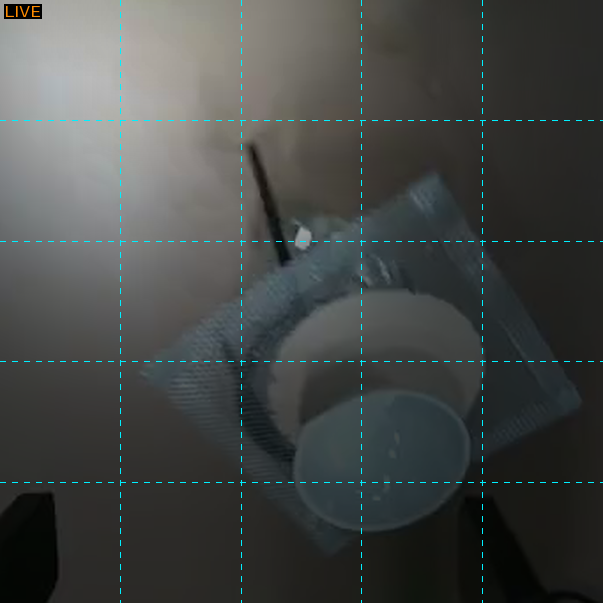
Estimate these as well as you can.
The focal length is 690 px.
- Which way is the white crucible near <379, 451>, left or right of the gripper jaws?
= right
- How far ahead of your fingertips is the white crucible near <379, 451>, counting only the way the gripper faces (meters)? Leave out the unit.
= 0.093
